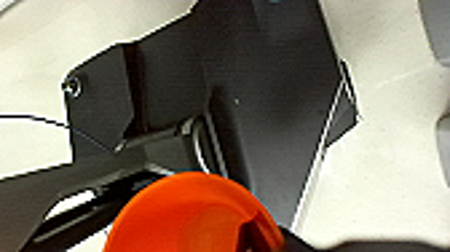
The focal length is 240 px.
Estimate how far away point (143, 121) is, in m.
0.560
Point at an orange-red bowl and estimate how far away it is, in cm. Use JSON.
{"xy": [191, 215], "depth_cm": 16.1}
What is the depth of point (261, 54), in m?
0.431
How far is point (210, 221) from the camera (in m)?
0.162
